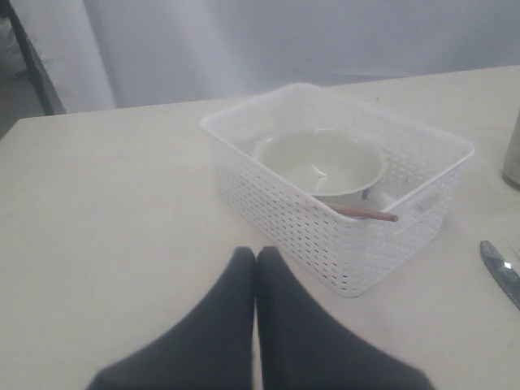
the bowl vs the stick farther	the bowl
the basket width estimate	24.5 cm
